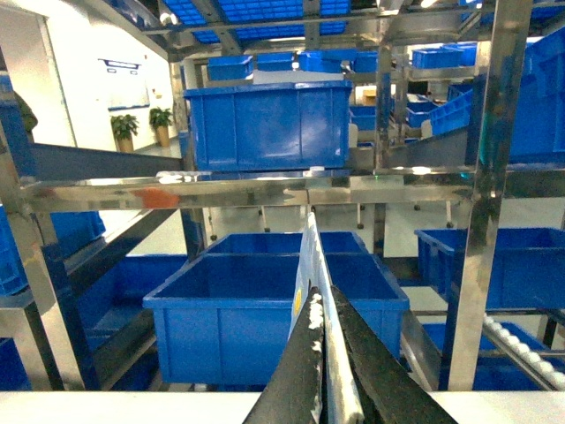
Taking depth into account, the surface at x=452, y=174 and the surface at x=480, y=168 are 0.033 m apart.
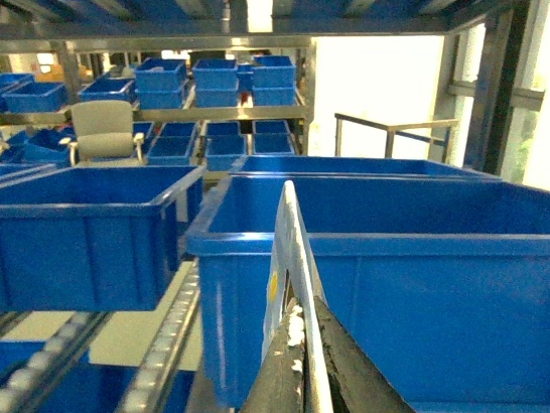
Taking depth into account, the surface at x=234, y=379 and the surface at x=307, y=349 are 0.307 m apart.
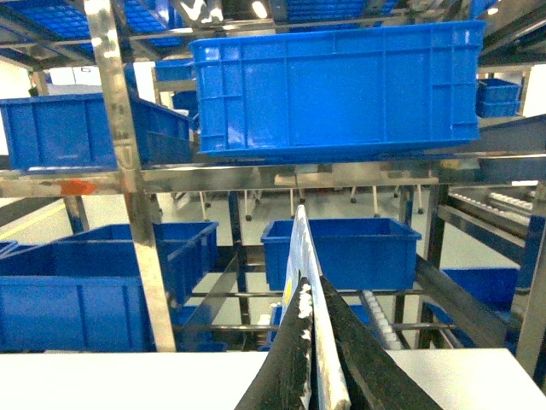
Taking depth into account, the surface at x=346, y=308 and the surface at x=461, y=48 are 0.505 m apart.
